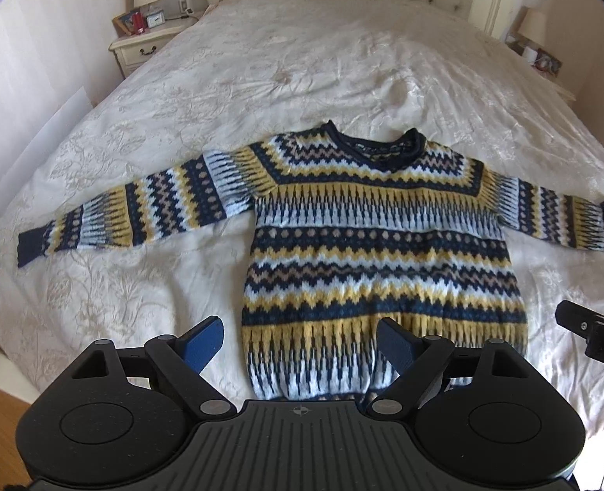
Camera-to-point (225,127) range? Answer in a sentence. It's roughly 48.1 cm from the lens.
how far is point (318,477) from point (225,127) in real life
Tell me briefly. About 52.8 cm, straight-line.
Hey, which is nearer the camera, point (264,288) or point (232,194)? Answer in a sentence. That would be point (264,288).
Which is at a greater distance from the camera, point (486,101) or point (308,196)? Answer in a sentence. Point (486,101) is further away.
